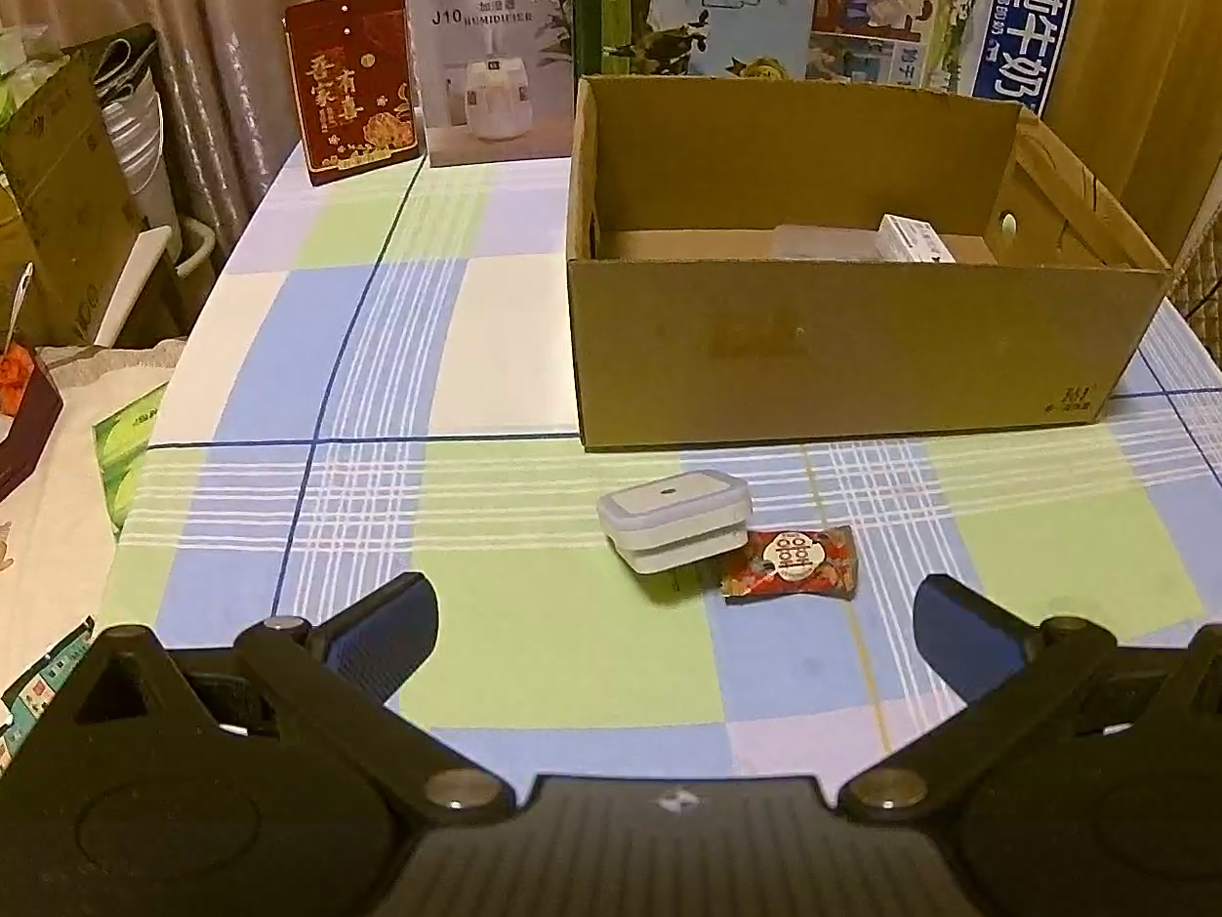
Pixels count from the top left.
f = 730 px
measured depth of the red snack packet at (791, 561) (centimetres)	33.9
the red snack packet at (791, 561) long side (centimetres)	6.4
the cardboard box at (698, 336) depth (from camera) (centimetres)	34.1
